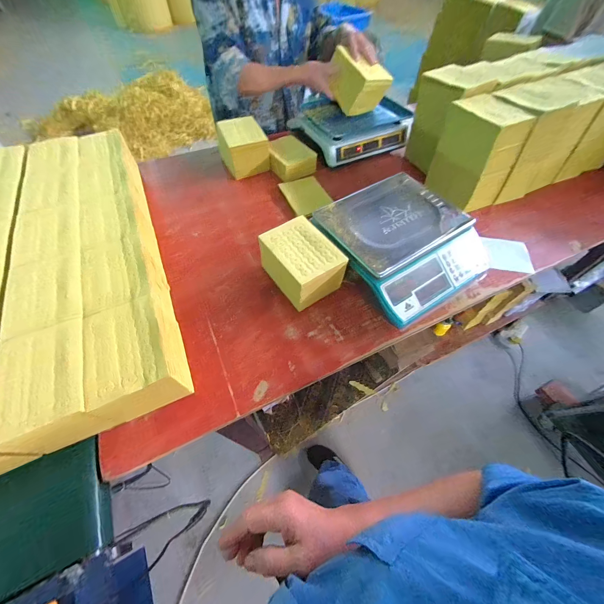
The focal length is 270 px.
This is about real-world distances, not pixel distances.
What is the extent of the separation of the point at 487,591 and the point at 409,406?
1.345 meters

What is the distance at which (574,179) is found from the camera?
0.842 m

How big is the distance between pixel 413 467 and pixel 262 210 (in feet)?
4.480

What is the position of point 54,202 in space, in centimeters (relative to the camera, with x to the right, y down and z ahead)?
(-55.9, -22.5, 60.7)

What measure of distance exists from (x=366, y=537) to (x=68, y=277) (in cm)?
59.9

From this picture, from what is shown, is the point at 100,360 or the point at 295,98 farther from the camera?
the point at 295,98

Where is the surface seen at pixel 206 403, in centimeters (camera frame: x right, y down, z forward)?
(-17.2, 18.3, 48.6)

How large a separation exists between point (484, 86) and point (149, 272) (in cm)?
90.3

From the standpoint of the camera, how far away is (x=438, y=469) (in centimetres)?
129.0

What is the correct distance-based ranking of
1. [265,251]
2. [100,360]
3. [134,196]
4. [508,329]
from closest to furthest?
[100,360]
[265,251]
[134,196]
[508,329]

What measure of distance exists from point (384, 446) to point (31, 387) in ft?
4.537

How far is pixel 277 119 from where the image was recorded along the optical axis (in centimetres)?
102.8

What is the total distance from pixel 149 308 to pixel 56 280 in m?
0.197

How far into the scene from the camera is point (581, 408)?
108.2 cm

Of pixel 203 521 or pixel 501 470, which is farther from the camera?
pixel 203 521

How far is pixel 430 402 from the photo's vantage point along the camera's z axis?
54.08 inches

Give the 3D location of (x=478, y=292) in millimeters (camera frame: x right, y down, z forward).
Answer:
(403, -23, 613)

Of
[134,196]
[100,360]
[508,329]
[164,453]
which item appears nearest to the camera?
[100,360]

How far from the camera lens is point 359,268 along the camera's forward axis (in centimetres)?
54.5

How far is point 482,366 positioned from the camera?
135.7cm

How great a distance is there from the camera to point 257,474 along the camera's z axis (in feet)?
3.775

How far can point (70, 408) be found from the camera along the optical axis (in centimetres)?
37.1

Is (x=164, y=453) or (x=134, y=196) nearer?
(x=164, y=453)
